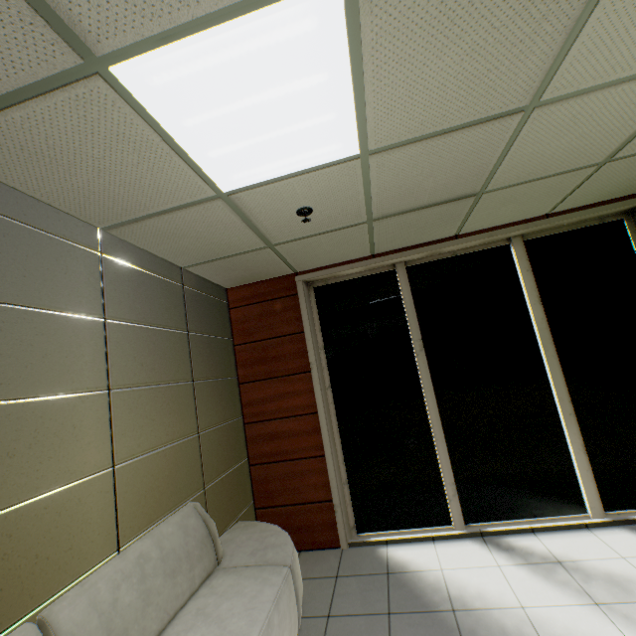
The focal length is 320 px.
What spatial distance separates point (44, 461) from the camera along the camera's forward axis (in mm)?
1697

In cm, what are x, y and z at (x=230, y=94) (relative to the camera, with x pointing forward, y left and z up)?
(147, 41, 103)

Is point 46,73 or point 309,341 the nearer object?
point 46,73

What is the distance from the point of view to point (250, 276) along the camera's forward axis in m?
3.99

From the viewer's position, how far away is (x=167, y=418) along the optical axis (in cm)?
269

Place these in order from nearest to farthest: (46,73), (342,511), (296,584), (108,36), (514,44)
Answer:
(108,36), (46,73), (514,44), (296,584), (342,511)

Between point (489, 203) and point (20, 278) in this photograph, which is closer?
point (20, 278)

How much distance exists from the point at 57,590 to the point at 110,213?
2.20m

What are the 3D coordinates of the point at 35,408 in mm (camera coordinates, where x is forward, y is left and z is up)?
(1706, 1517, -488)

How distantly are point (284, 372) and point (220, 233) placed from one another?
195 cm

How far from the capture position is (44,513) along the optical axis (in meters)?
1.65

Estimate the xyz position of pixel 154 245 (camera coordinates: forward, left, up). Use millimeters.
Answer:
(2766, 1422, 627)

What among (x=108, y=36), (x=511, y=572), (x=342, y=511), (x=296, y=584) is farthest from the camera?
(x=342, y=511)

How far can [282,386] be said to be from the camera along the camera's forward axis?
4.00 meters

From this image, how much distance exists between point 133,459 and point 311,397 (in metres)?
2.05

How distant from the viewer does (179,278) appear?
10.8ft

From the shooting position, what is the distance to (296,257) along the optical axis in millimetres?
3627

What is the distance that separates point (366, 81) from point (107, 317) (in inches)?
87.3

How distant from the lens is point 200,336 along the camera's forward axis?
3447 millimetres

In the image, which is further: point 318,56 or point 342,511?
point 342,511

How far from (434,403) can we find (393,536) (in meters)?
1.59

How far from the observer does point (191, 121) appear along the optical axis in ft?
5.17

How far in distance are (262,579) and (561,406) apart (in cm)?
341
